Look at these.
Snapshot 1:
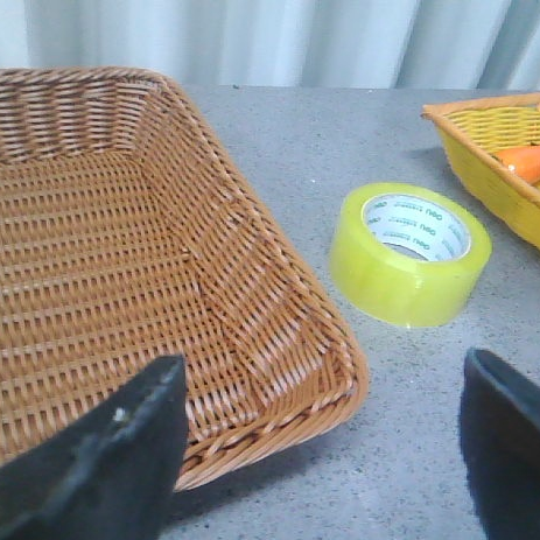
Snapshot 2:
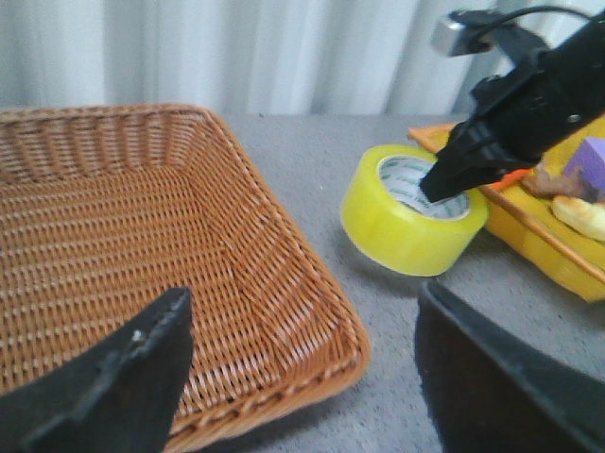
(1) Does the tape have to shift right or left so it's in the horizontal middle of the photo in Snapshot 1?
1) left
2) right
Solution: 1) left
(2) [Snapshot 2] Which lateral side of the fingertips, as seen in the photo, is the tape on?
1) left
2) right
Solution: 2) right
